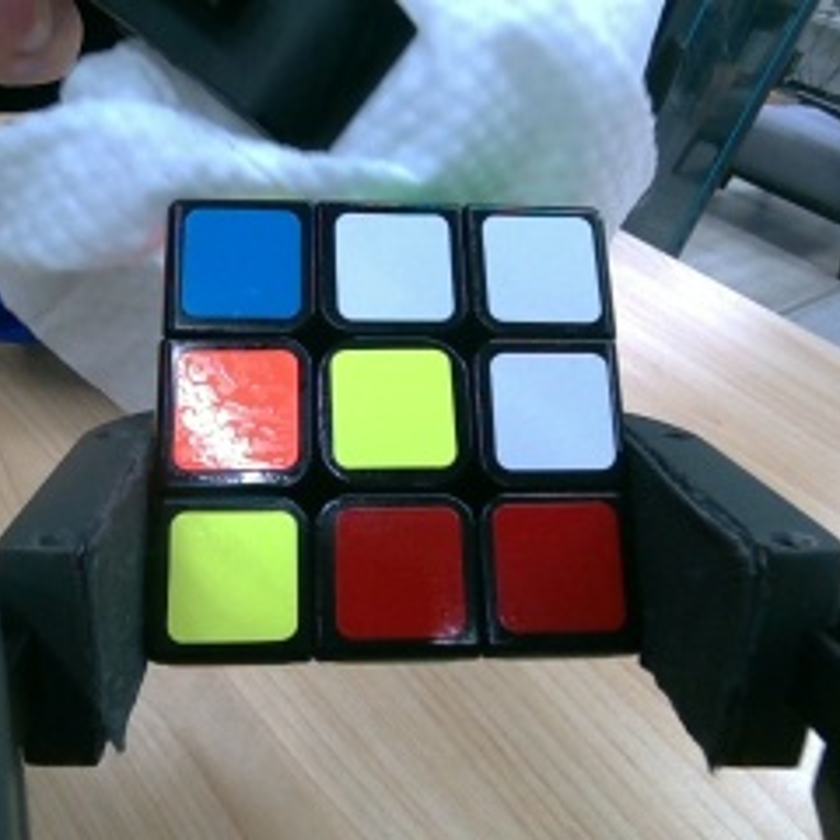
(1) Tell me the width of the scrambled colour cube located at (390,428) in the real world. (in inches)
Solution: roughly 2.1in
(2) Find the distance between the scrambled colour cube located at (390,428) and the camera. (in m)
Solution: roughly 0.090m
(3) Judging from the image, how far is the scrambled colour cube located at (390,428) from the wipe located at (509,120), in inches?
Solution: roughly 2.0in
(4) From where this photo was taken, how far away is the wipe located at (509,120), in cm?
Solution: roughly 10.6cm
